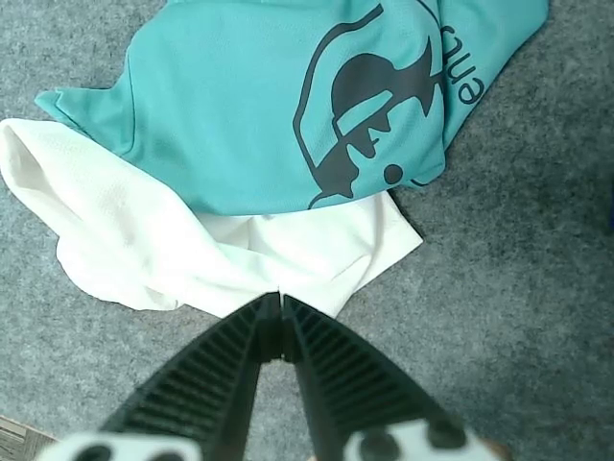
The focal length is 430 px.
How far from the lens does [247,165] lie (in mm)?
215

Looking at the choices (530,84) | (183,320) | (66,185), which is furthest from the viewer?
(183,320)

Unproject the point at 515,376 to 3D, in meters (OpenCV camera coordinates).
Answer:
(0.114, 0.078, 0.236)

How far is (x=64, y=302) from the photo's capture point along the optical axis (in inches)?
10.87

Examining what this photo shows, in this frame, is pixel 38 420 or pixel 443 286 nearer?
pixel 443 286

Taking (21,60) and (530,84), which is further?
(21,60)

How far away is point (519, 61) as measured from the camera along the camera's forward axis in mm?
229

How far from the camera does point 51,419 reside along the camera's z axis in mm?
280

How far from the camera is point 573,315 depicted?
0.23m

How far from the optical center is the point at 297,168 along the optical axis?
215 mm

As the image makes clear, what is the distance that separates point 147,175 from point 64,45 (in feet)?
0.45

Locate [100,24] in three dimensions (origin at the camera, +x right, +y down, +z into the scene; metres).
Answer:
(-0.125, -0.126, 0.264)

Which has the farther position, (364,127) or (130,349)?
(130,349)

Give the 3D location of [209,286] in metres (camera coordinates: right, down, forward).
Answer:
(-0.048, 0.027, 0.218)

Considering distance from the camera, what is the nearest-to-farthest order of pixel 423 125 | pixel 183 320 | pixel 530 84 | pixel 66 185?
pixel 66 185 → pixel 423 125 → pixel 530 84 → pixel 183 320

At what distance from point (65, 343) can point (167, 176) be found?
0.465ft

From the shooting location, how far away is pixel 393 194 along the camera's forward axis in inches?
9.50

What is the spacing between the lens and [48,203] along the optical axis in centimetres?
19.2

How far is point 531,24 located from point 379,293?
0.502ft

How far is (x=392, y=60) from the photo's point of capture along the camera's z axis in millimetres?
200

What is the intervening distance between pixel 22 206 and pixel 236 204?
0.16m

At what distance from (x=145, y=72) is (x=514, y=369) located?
250 millimetres

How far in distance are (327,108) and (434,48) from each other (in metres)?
0.06
